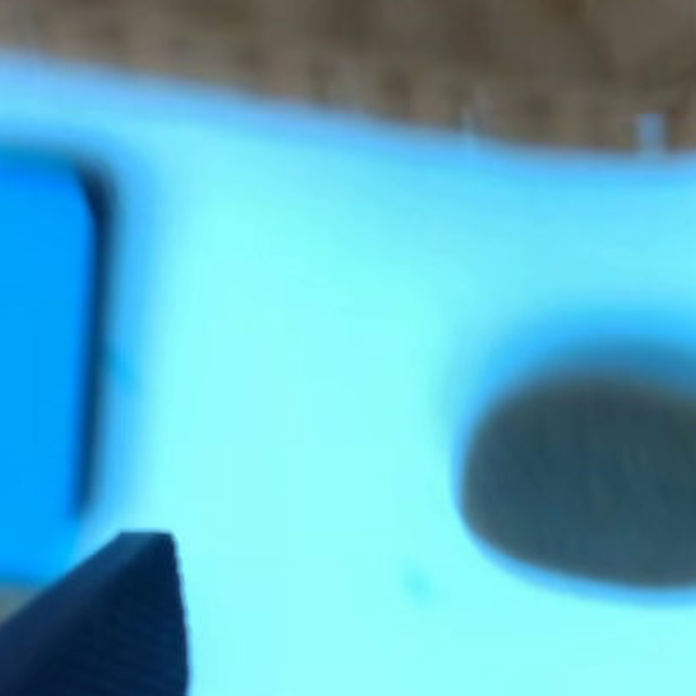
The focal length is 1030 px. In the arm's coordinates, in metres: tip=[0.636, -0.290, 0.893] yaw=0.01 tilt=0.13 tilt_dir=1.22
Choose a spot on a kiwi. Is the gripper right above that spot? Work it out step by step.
Kiwi: pixel (638, 483)
Where the gripper would land: (492, 273)
Offset right in the picture ~ 0.034 m
Offset up in the picture ~ -0.044 m
Picture right, in the arm's axes = (cos(yaw), sin(yaw)) = (cos(0.01), sin(0.01)) = (1.000, 0.010)
Picture up, in the arm's axes = (-sin(yaw), cos(yaw)) = (-0.010, 1.000)
Move = offset right * picture right + offset up * picture up = 0.034 * (1.000, 0.010) + (-0.044) * (-0.010, 1.000) = (0.034, -0.044) m
Target = tip + move = (0.636, -0.290) + (0.034, -0.044) = (0.670, -0.334) m
Distance to move = sqrt(0.034**2 + (-0.044)**2) = 0.056 m
Lined up (within 0.02 m)? 0.056 >= 0.02, so no
